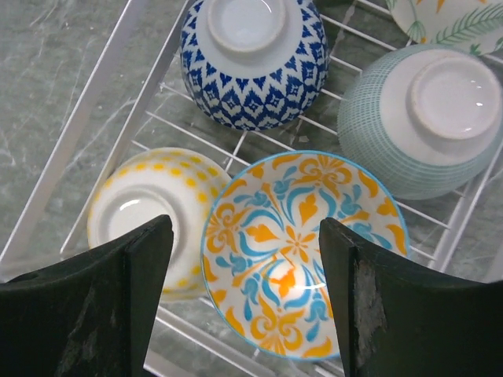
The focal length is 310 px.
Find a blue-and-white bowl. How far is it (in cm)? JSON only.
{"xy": [254, 55], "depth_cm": 18.9}
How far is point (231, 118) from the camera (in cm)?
22.7
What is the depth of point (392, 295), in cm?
7.2
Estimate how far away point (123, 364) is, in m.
0.096
